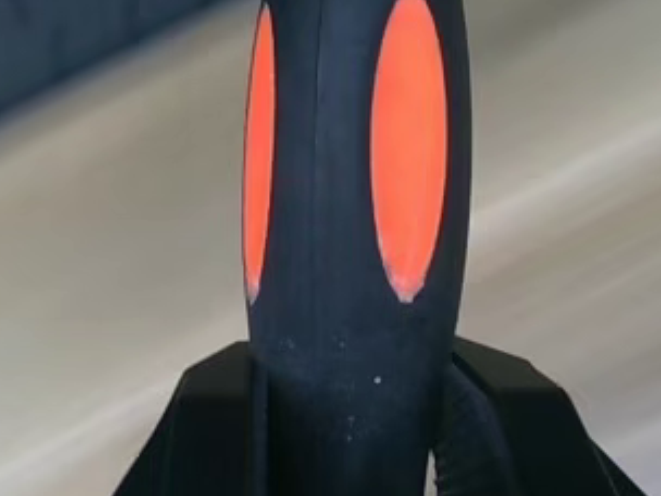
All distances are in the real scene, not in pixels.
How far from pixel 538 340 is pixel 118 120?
0.132 meters

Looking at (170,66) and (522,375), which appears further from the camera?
(170,66)

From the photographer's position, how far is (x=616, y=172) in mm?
202

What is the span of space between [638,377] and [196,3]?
0.538 ft

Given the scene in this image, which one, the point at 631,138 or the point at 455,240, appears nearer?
the point at 455,240

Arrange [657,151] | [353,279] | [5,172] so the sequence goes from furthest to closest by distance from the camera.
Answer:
[5,172] > [657,151] > [353,279]

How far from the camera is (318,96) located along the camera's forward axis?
0.278 ft

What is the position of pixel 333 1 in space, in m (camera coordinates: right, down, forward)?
(0.000, -0.024, 0.085)

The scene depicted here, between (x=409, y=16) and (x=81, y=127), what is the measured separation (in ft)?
0.587

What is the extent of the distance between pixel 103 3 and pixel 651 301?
16.7cm

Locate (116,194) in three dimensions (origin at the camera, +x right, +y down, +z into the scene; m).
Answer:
(-0.058, -0.014, 0.231)

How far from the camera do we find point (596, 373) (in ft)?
0.594

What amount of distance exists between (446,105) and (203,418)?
39 millimetres

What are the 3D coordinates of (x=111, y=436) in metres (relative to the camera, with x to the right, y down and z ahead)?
(-0.051, 0.044, 0.198)

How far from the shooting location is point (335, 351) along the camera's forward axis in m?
0.083

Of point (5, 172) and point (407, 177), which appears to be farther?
point (5, 172)

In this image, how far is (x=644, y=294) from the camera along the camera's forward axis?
0.187 meters

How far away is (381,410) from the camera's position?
0.273ft

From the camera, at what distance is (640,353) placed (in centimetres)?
18.1

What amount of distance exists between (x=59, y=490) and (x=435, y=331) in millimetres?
139

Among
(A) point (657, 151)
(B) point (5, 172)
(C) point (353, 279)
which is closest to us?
(C) point (353, 279)

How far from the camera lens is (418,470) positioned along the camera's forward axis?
85mm

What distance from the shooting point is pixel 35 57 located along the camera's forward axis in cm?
25.1
